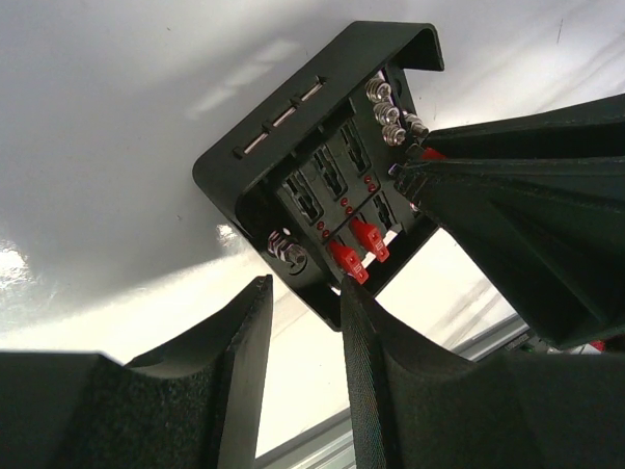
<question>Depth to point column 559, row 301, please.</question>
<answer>The camera is 13.3 cm from point column 559, row 301.</answer>
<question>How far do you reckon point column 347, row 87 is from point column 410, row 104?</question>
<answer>Close to 4.6 cm.</answer>
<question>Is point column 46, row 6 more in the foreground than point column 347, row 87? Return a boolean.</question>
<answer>True</answer>
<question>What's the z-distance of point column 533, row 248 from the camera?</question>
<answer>Close to 12.4 cm.</answer>
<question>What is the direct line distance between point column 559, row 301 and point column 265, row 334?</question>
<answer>roughly 9.6 cm</answer>
